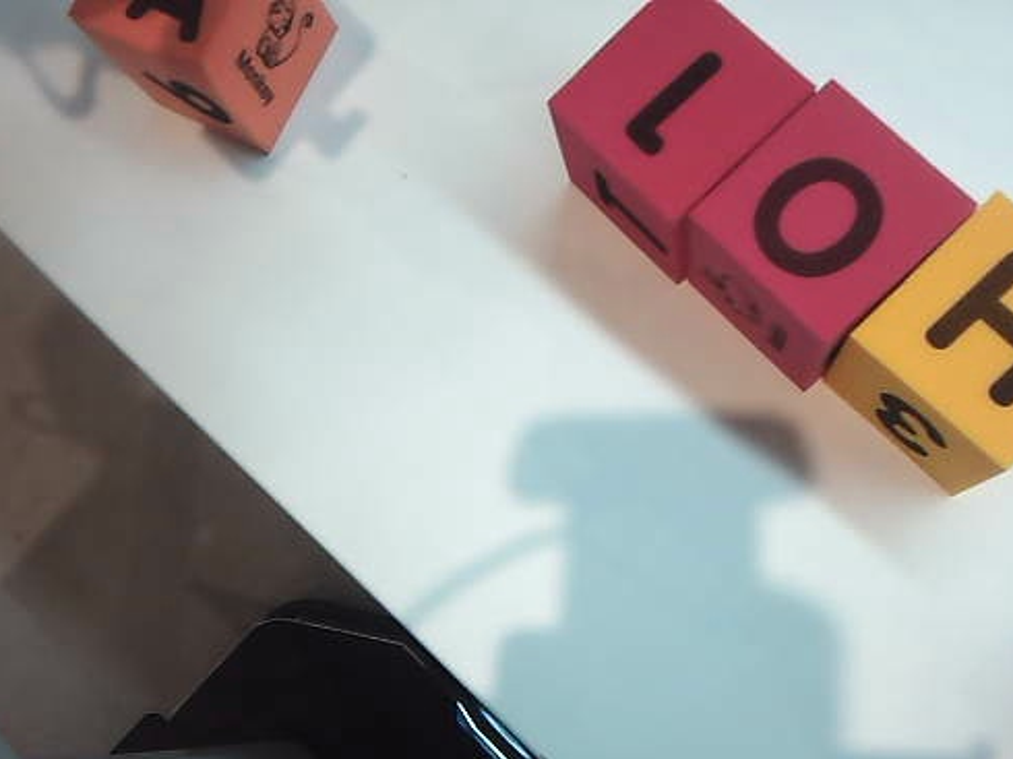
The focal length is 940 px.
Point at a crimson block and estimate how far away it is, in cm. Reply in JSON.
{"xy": [803, 238], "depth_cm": 23.8}
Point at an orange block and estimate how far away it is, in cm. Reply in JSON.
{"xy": [232, 63], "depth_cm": 29.2}
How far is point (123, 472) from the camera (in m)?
1.143
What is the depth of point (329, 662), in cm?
94.0
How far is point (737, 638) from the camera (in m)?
0.280
